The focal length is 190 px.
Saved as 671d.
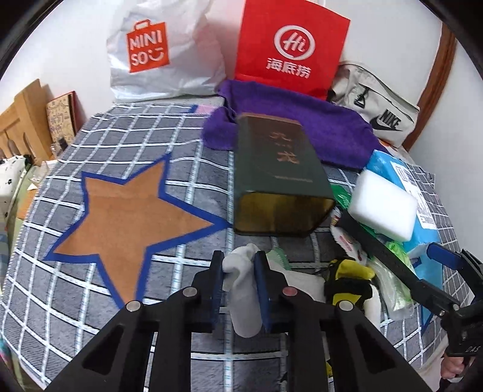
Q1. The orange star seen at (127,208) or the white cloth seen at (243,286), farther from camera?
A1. orange star

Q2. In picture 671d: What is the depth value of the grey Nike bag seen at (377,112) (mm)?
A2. 335

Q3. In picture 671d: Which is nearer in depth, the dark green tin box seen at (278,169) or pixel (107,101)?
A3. dark green tin box seen at (278,169)

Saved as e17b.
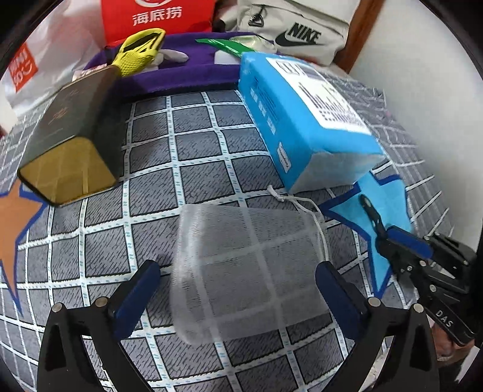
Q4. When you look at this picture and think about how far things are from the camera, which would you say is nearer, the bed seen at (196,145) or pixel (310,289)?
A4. pixel (310,289)

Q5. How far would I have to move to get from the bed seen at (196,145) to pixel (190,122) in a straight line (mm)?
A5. 33

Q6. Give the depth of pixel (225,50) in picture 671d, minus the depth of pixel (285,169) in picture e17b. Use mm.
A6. 170

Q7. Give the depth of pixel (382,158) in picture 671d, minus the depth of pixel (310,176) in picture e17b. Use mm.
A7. 83

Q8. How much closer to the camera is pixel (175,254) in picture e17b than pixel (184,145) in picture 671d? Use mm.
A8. 115

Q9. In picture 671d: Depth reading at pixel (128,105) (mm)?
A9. 281

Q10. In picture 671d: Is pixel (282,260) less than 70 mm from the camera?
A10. No.

